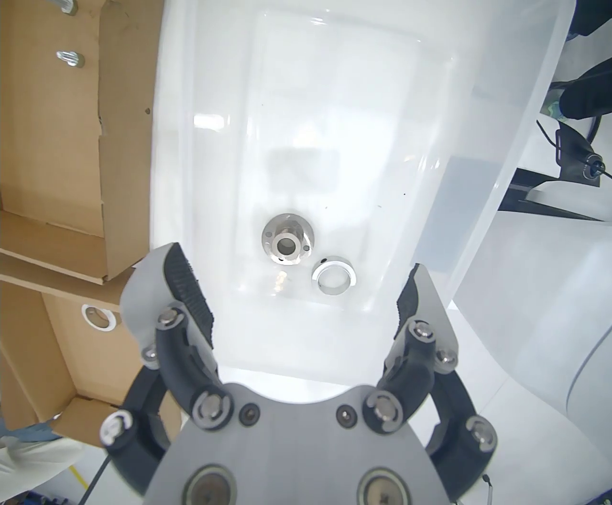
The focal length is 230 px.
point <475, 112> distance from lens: 192 mm
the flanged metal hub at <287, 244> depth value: 231 mm
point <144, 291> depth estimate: 84 mm
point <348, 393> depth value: 63 mm
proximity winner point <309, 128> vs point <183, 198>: point <309, 128>
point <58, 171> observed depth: 229 mm
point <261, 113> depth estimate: 205 mm
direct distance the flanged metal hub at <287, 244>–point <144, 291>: 157 mm
